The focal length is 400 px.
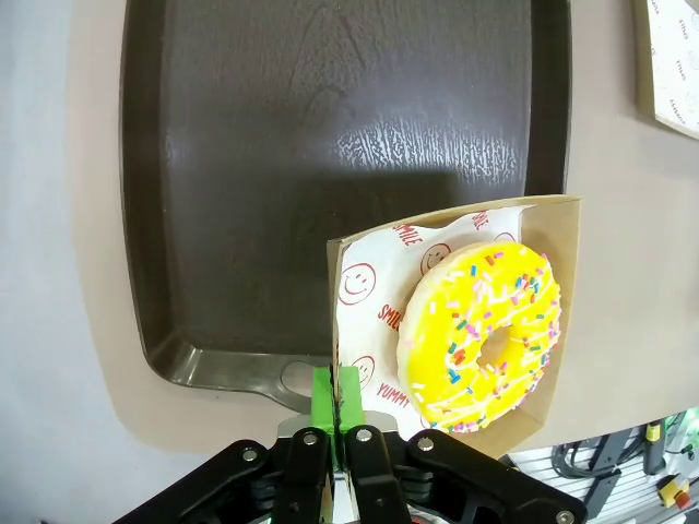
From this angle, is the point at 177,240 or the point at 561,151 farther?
the point at 177,240

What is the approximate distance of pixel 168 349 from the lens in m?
0.274

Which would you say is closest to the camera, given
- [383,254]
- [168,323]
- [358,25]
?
[383,254]

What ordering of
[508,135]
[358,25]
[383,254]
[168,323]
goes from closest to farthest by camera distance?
[383,254] < [358,25] < [508,135] < [168,323]

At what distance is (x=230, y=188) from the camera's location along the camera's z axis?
9.80 inches

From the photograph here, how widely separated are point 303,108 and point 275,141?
2.7 cm

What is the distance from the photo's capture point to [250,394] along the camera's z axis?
30.3 centimetres

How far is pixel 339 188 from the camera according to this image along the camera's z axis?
0.823 ft

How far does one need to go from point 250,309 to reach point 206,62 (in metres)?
0.173

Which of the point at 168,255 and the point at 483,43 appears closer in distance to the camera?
the point at 483,43

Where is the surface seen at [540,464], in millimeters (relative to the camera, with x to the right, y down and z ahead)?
(315, 326, 543)

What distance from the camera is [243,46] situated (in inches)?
8.67

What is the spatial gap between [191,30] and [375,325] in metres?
0.221

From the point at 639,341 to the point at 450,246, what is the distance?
0.291 metres

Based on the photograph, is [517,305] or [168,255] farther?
[168,255]

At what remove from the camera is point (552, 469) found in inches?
21.73

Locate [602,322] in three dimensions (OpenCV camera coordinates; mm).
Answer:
(222, 49, 296)

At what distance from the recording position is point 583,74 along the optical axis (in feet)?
0.762

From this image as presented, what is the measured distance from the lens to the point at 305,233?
260mm

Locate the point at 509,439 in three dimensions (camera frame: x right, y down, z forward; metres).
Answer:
(0.091, 0.097, 0.197)

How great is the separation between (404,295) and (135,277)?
188mm

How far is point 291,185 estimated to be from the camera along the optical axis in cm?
25.0

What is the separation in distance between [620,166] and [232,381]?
342 mm
